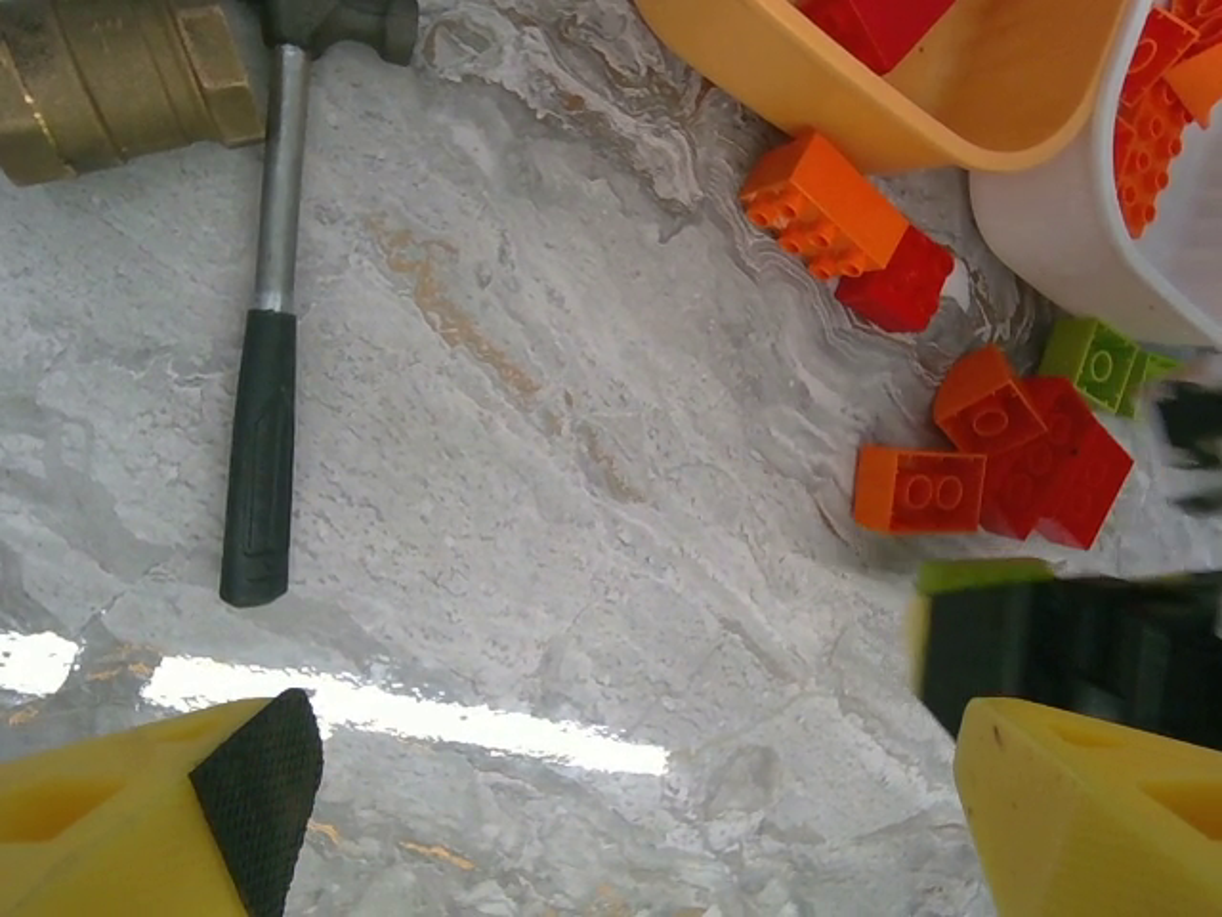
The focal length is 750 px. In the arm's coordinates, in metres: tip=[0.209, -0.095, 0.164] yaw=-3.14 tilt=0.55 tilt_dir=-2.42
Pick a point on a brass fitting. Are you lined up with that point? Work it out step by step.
Brass fitting: pixel (115, 77)
Going straight down, the gripper lands at: (423, 528)
Error right in the picture ≈ -0.070 m
Error up in the picture ≈ 0.111 m
Picture right, in the arm's axes = (cos(yaw), sin(yaw)) = (cos(-3.14), sin(-3.14)) = (-1.000, -0.002)
Picture up, in the arm's axes = (-sin(yaw), cos(yaw)) = (0.002, -1.000)
Move = error right × picture right + error up × picture up = -0.070 × (-1.000, -0.002) + 0.111 × (0.002, -1.000) = (0.070, -0.111) m
New position = tip + move = (0.209, -0.095) + (0.070, -0.111) = (0.279, -0.206) m
Length of the move = √(0.070² + (-0.111)²) = 0.131 m
Lined up (within 0.02 m)? 0.131 ≥ 0.02, so no
